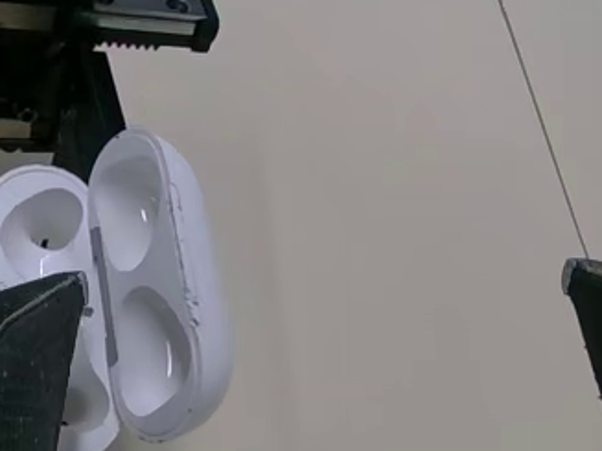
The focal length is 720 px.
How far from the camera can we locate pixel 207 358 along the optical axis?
0.11 meters

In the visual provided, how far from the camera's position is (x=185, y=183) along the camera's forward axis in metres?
0.13

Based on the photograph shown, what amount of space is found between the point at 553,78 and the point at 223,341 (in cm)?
41.3

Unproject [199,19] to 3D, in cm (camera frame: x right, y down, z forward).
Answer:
(-2.7, -5.3, 18.4)

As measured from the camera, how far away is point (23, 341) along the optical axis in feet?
0.26

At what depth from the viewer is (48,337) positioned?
0.286 feet

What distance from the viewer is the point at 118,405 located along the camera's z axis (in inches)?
4.75

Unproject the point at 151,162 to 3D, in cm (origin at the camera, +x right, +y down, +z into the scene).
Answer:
(-2.8, -1.1, 13.0)

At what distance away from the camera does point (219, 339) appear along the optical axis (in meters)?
0.11

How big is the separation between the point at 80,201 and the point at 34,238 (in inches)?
0.45

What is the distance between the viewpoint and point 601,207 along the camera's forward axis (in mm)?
417

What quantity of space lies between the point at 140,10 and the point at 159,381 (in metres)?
0.10

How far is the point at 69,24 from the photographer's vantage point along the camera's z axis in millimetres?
165

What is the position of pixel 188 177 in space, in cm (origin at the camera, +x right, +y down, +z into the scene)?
(-2.0, -0.9, 12.7)

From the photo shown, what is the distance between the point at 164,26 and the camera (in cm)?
18.0
